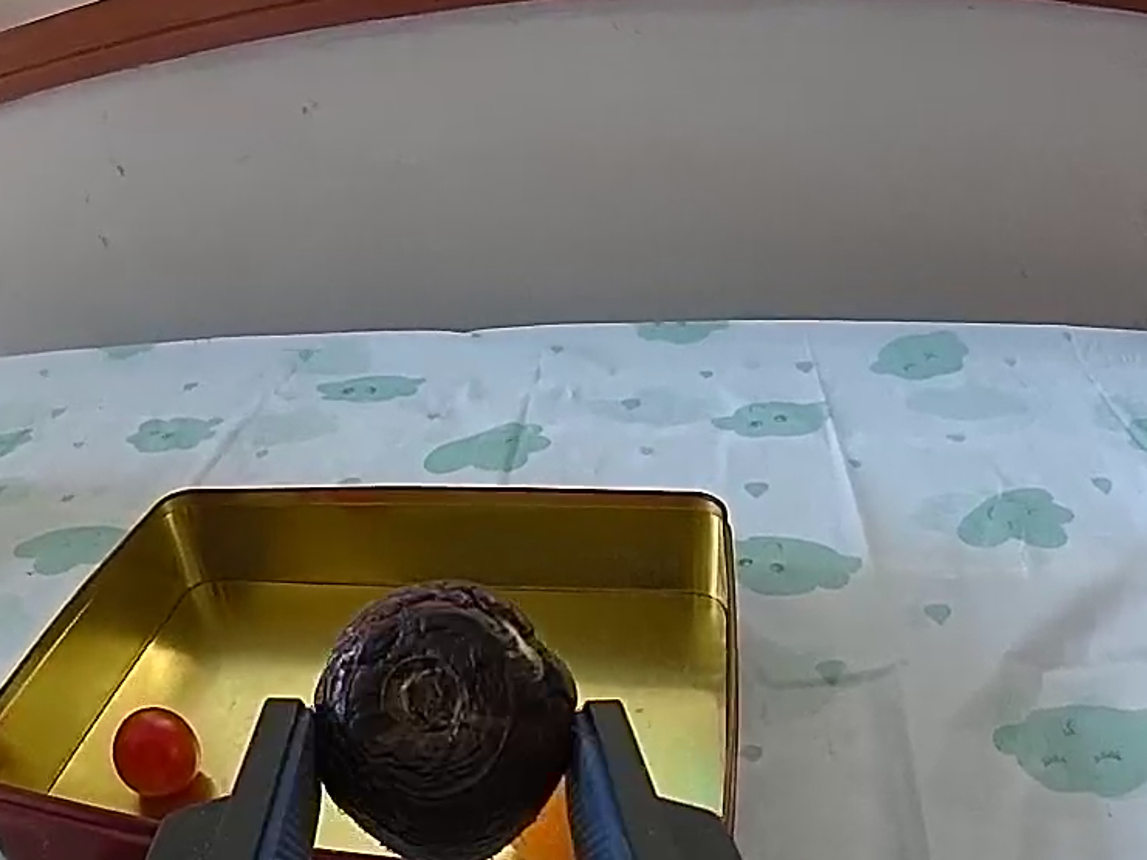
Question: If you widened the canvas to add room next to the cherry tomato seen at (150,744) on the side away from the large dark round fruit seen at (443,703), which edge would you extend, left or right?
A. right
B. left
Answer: B

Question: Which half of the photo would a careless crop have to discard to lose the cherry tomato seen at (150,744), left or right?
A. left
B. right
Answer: A

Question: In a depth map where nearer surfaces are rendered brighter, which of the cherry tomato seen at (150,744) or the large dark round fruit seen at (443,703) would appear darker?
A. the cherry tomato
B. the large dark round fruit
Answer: A

